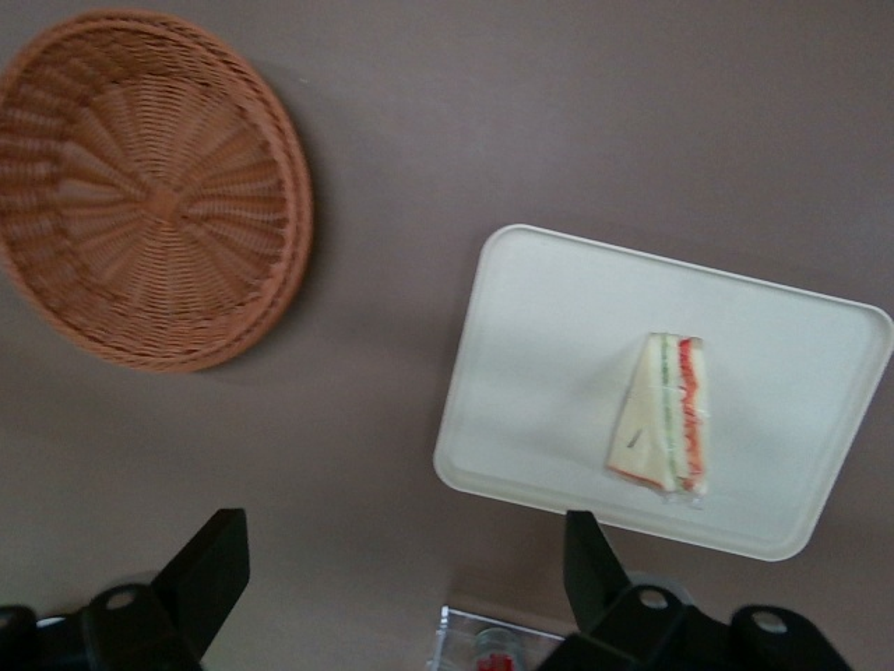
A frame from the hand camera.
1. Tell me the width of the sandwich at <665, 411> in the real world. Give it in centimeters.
7.6cm
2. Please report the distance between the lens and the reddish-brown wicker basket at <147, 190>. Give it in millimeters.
487mm
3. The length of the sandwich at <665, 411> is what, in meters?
0.142m
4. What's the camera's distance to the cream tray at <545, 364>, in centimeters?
51.3cm
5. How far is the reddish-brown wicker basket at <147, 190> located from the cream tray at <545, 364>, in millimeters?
397mm
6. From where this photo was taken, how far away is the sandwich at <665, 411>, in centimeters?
48.9cm
